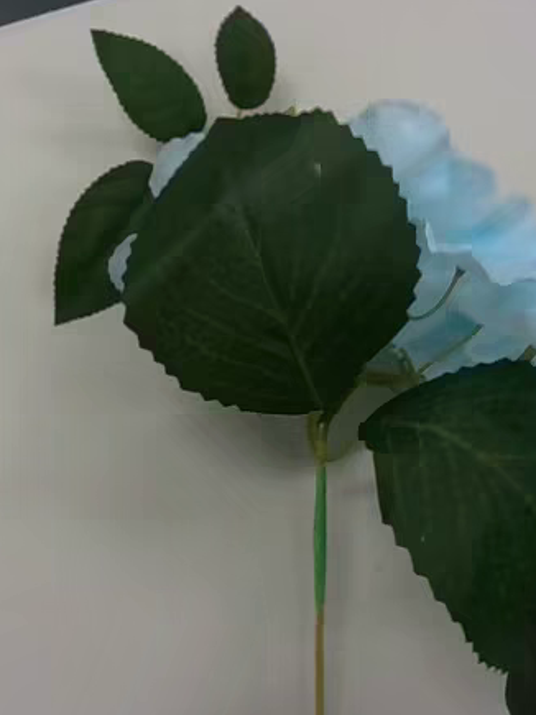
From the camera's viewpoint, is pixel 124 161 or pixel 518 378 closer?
pixel 518 378

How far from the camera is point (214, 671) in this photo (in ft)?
0.725

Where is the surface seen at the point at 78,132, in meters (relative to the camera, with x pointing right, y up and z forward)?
(-0.087, 0.103, 0.284)

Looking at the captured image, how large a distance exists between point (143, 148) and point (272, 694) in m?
0.223

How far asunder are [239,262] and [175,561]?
0.118 metres

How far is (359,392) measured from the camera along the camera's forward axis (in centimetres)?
25.4

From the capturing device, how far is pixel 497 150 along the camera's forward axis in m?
0.301

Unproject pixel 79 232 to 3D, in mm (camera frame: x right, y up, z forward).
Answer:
(-76, 51, 254)

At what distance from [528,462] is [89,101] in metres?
0.241

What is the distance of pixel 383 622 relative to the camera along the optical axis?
0.758ft

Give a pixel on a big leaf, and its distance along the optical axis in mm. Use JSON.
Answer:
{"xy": [272, 260], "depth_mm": 167}

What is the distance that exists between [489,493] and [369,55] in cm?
23.2

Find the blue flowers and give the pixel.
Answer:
(497, 260)

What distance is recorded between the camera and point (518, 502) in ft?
0.568

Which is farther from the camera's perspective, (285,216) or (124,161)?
(124,161)

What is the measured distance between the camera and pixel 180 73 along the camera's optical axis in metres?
0.271

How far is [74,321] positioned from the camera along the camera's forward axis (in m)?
0.255

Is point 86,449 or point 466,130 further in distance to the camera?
point 466,130

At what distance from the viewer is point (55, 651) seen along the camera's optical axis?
0.713 feet
